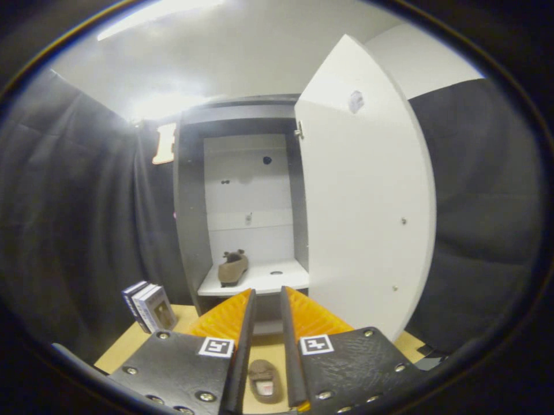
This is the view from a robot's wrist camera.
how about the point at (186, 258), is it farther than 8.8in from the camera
Yes
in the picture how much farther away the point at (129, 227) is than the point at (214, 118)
~11.9in
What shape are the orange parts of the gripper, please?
Roughly triangular
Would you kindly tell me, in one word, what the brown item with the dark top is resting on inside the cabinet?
Shelf
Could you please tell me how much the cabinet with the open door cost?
I can't tell the cabinet's price from this photo.
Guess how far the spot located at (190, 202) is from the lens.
~20.7in
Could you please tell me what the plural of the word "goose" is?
Geese
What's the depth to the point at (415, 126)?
~5.8in
